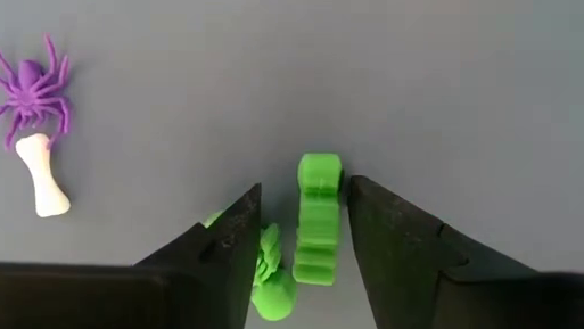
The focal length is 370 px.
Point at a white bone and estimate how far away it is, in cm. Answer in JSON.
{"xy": [41, 175], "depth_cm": 10.9}
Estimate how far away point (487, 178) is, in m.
0.108
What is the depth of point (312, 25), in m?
0.106
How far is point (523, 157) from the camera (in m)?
0.107
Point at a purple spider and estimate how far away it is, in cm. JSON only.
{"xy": [26, 93], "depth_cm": 10.7}
